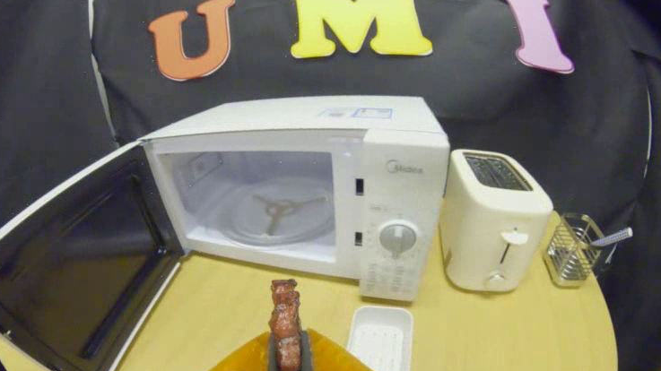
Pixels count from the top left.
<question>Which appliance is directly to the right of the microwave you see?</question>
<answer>a white toaster</answer>
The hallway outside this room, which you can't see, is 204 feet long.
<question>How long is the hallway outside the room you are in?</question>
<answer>The hallway is 204 feet long.</answer>
<question>Give an estimate of the distance between pixel (241, 69) and pixel (326, 208). Roughly is fine.</question>
<answer>Approx. 50 centimeters.</answer>
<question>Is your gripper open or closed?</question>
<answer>It is closed around a reddish-brown item that looks like meat.</answer>
<question>Can you tell how far the food located at (285, 327) is from the camera? Roughly is fine.</question>
<answer>Approx. 12 centimeters.</answer>
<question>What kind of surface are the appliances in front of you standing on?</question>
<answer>a light wood-coloured tabletop</answer>
